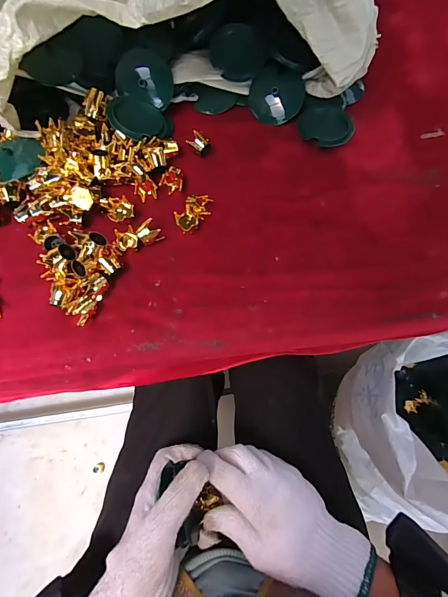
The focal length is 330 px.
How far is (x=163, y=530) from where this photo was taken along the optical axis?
0.286m

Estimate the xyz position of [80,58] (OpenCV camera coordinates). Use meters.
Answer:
(-0.190, -0.318, 0.439)

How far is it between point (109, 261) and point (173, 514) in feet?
0.848

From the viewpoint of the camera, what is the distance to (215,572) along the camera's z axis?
0.327 meters

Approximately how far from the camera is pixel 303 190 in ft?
1.387

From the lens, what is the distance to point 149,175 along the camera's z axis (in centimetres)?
42.0

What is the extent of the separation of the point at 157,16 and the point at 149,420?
0.452 m

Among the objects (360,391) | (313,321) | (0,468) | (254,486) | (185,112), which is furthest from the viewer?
(0,468)

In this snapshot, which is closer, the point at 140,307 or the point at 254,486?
the point at 254,486

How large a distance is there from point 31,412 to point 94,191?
89.6cm

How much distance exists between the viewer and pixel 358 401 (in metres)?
0.554

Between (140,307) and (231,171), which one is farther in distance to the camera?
(231,171)

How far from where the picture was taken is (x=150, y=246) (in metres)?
0.390

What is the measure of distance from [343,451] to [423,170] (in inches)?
23.14

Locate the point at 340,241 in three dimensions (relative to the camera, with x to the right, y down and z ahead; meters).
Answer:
(0.138, -0.068, 0.392)

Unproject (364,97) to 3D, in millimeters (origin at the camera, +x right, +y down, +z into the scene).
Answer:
(203, -290, 478)

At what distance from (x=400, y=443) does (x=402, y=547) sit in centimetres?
17.9

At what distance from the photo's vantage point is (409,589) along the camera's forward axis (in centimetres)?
29.1

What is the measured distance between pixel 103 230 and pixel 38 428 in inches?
34.21

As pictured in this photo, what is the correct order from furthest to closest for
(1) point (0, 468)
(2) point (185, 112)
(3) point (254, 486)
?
(1) point (0, 468), (2) point (185, 112), (3) point (254, 486)

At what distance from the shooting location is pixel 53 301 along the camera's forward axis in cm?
34.9

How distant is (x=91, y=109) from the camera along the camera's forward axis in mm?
434
